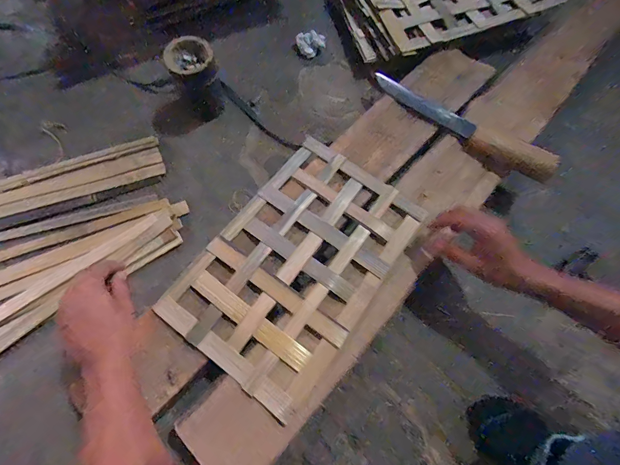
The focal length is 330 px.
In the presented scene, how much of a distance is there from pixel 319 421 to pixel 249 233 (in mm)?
289

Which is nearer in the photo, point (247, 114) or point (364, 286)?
point (364, 286)

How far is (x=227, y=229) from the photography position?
492 millimetres

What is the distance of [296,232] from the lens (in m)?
0.49

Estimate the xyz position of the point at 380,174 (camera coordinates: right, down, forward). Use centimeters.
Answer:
(11.5, -9.4, 52.7)

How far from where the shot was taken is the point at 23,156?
587 mm

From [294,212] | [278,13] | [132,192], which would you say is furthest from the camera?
[278,13]

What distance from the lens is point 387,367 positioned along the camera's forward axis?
49.6cm

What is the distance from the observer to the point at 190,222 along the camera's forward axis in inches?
21.84

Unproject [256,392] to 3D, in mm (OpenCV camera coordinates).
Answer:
(-69, 206, 426)

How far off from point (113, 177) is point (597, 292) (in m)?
0.72

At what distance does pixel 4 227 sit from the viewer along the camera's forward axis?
533 millimetres

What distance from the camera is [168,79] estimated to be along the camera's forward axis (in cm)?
59.9

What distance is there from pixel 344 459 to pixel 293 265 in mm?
278

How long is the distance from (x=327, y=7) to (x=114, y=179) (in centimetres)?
52.0

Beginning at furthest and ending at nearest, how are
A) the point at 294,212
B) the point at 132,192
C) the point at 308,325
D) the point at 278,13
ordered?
the point at 278,13 → the point at 132,192 → the point at 294,212 → the point at 308,325

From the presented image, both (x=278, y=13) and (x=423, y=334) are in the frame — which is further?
(x=278, y=13)

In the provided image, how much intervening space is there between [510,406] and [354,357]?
0.753 feet

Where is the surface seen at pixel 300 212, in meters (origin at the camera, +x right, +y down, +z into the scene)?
(-0.013, -0.031, 0.502)

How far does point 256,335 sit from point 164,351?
0.12m

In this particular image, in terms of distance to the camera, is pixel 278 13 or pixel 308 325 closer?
pixel 308 325

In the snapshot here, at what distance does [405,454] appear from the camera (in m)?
0.46

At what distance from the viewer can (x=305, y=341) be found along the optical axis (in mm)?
444
